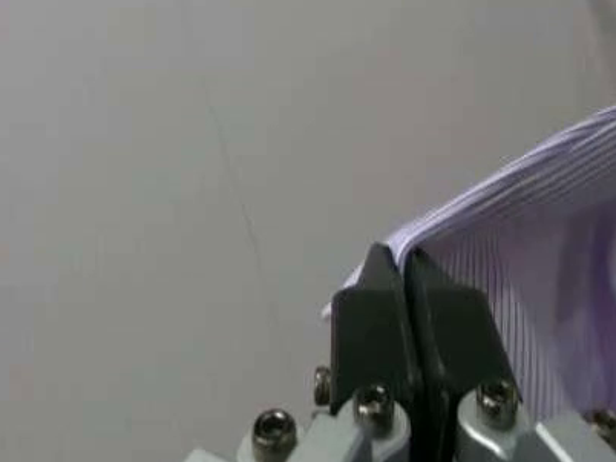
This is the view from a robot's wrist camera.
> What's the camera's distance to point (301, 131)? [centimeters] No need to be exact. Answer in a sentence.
The depth of point (301, 131) is 75 centimeters.
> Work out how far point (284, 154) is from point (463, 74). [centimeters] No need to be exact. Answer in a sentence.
The estimated distance from point (463, 74) to point (284, 154) is 32 centimeters.
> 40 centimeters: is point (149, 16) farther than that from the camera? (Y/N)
Y
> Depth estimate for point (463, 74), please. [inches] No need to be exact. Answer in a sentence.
Measured from the camera, point (463, 74) is 32 inches away.
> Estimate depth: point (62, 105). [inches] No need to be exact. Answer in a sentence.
From the viewpoint of this photo, point (62, 105) is 27 inches away.
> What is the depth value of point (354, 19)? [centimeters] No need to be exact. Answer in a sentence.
From where the picture was taken, point (354, 19) is about 79 centimeters away.
